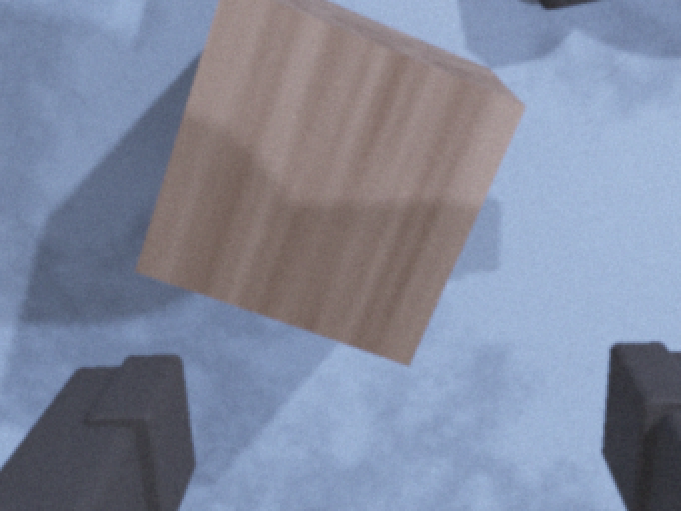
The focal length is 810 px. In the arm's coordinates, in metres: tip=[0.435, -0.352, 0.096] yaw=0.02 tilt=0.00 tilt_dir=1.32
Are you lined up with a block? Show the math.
Block: pixel (326, 168)
Going straight down, the gripper lands at: (395, 266)
Offset right in the image ≈ -0.010 m
Offset up in the image ≈ 0.033 m
Image right, in the arm's axes = (cos(yaw), sin(yaw)) = (cos(0.02), sin(0.02)) = (1.000, 0.020)
Image up, in the arm's axes = (-sin(yaw), cos(yaw)) = (-0.020, 1.000)
Move = offset right * image right + offset up * image up = -0.010 * (1.000, 0.020) + 0.033 * (-0.020, 1.000) = (-0.011, 0.033) m
New position = tip + move = (0.435, -0.352) + (-0.011, 0.033) = (0.424, -0.319) m
Length of the move = sqrt((-0.011)^2 + 0.033^2) = 0.035 m
Lined up (within 0.02 m)? 0.035 >= 0.02, so no
